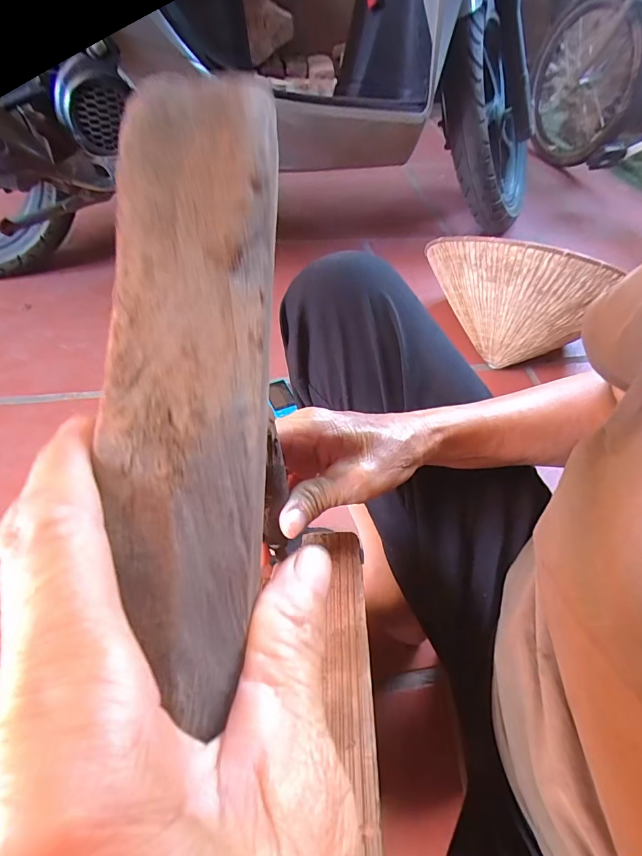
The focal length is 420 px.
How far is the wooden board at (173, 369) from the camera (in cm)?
11.7
